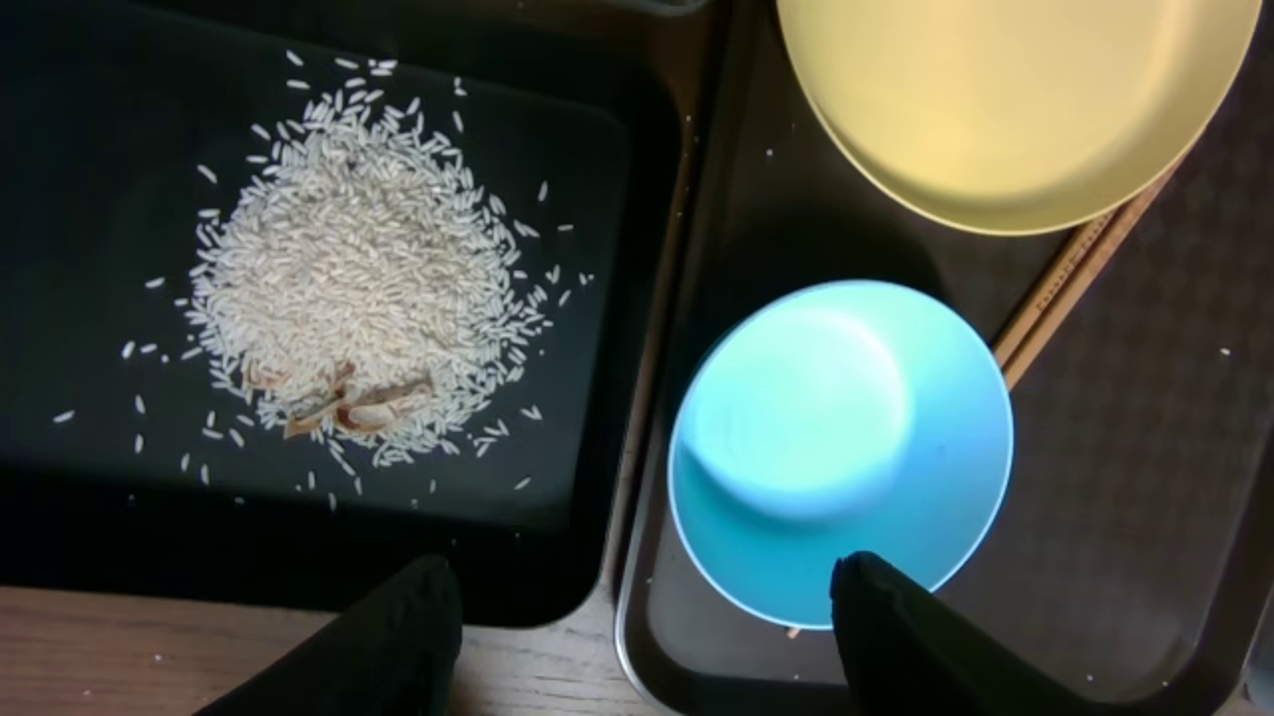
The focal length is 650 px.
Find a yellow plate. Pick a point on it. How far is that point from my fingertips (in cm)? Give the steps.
Where the fingertips would meet: pixel (635, 588), depth ~ 9.5 cm
Yellow plate: pixel (1010, 108), depth ~ 24.7 cm
Ahead = object depth - fingertip depth = 24.7 - 9.5 = 15.2 cm
Right of the fingertips ~ 14.3 cm
Down from the fingertips ~ -13.1 cm
Straight-line distance = sqrt(ahead**2 + right**2 + down**2) = sqrt(15.2**2 + 14.3**2 + (-13.1)**2) = 24.6 cm
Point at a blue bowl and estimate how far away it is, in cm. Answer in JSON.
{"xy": [843, 456], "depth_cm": 26.2}
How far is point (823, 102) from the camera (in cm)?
23.5
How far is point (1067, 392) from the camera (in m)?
0.273
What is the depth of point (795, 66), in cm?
22.6
